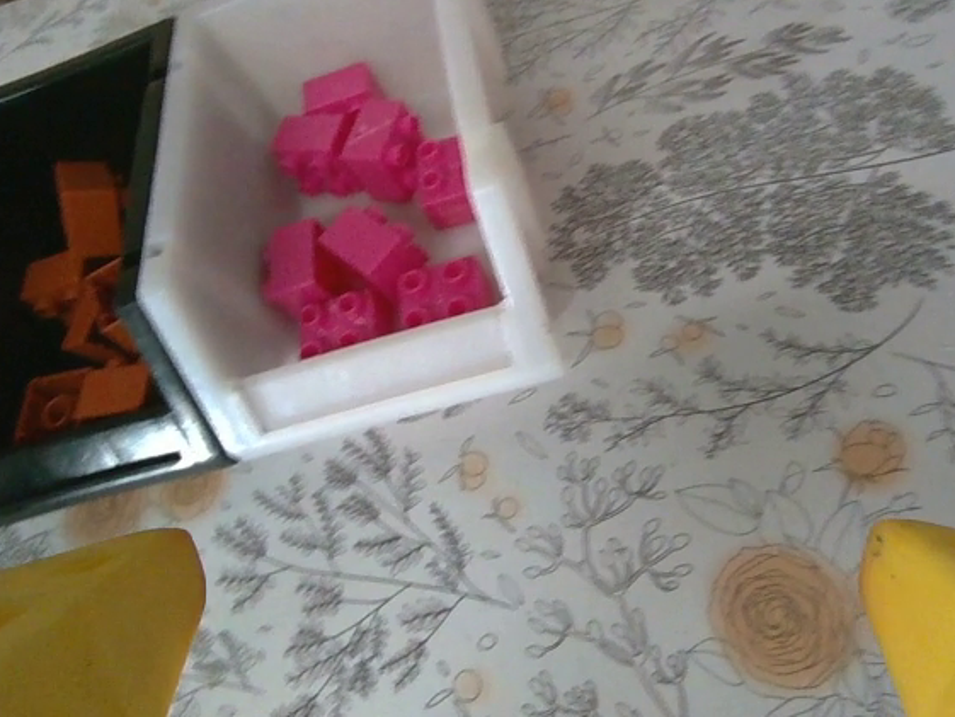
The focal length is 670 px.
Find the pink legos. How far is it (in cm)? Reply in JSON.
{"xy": [368, 225], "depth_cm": 25.5}
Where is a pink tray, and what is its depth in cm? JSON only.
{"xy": [402, 385], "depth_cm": 21.5}
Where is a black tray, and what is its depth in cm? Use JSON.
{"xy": [77, 470], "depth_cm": 23.7}
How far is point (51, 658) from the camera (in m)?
0.066
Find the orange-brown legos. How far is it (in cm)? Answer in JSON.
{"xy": [77, 310], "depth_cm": 28.1}
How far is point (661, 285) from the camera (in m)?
0.247
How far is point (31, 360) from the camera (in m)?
0.286
